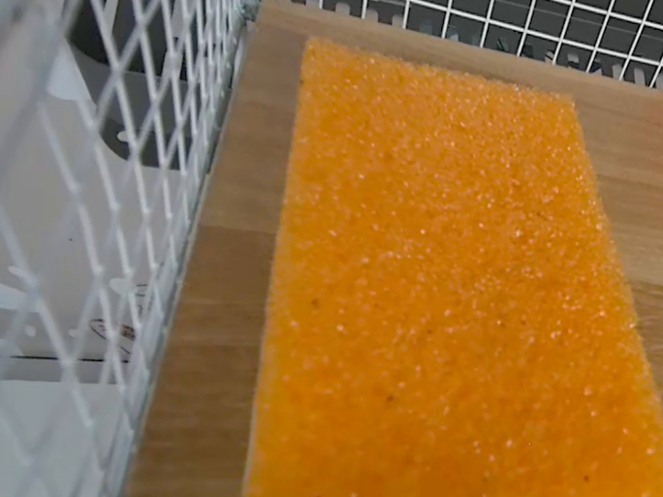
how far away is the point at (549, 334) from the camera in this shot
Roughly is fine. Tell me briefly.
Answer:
Looks like 11 centimetres.
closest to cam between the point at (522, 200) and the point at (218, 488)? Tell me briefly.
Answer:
Closer: the point at (218, 488)
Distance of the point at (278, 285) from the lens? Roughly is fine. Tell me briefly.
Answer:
Maybe 12 centimetres.
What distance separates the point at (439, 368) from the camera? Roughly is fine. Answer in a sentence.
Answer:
That's 11 centimetres.
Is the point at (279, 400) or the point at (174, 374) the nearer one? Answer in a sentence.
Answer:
That would be the point at (279, 400).
